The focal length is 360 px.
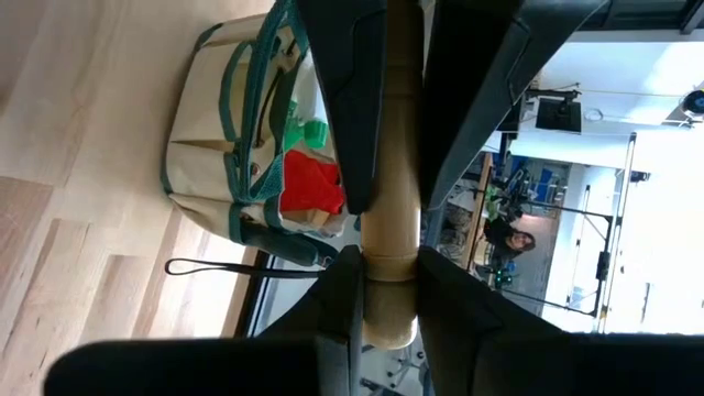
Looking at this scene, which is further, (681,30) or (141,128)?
(681,30)

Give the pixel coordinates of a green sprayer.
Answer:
(314, 132)

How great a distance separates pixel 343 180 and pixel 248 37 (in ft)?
0.772

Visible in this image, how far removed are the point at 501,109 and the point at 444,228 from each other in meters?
3.278

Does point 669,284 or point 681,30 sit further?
point 669,284

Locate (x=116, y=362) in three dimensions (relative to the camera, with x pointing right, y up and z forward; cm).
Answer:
(-2.4, -1.6, 3.5)

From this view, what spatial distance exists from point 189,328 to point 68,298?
13.4 centimetres

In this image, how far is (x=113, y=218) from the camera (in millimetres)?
284

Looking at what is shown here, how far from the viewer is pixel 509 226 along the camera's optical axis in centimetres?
327.9

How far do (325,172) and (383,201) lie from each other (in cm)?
24.3

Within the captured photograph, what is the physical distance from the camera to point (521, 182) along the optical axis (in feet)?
11.202

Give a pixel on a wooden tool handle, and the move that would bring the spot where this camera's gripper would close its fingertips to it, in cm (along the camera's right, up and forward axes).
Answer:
[391, 209], offset (-0.2, 1.5, -1.1)

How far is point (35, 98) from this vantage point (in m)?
0.226

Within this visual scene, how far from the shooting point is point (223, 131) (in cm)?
26.8

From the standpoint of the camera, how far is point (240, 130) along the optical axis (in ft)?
0.845

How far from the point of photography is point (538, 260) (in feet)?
12.630

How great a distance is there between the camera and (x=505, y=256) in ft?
10.664

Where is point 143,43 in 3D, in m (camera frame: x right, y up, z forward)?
(-0.172, 0.123, 0.281)
